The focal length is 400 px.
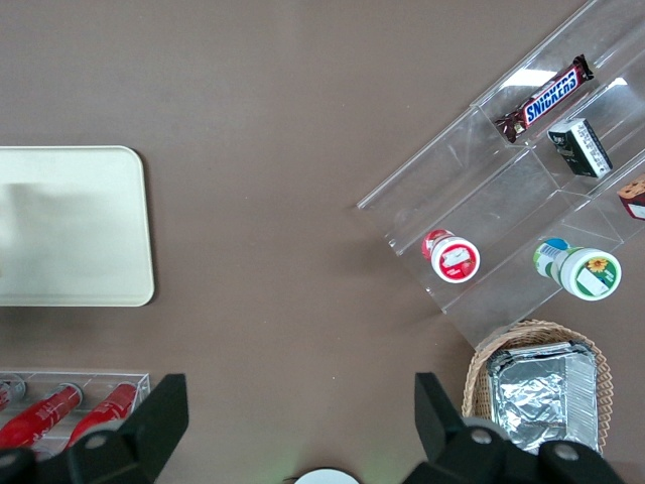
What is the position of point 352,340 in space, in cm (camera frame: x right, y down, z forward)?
(3.9, 16.7, 66.0)

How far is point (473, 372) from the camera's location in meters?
0.580

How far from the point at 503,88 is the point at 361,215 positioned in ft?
0.882

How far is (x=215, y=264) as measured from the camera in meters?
0.642

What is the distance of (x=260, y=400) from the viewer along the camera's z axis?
691mm

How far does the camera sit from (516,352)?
577 mm

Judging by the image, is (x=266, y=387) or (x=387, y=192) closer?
(x=387, y=192)

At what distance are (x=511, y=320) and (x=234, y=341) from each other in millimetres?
435

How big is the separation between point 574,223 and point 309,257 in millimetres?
397

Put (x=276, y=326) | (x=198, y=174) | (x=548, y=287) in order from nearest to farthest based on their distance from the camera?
(x=548, y=287) < (x=198, y=174) < (x=276, y=326)

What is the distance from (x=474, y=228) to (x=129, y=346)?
23.52 inches

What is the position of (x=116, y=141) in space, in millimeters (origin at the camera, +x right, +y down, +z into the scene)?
(-320, -147, 606)

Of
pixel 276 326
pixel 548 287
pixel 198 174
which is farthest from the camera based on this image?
pixel 276 326

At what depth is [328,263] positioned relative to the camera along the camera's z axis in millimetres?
634

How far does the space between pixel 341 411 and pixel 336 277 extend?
0.242m

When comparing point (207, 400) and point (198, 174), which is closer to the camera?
point (198, 174)

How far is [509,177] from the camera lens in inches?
23.57

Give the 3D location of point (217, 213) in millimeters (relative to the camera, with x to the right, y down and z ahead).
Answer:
(-174, -40, 625)

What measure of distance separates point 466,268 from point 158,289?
0.483 m

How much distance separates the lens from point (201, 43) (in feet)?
1.880

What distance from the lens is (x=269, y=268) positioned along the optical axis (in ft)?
2.101

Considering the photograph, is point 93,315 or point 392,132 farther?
point 93,315

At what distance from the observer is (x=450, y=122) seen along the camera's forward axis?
583 mm
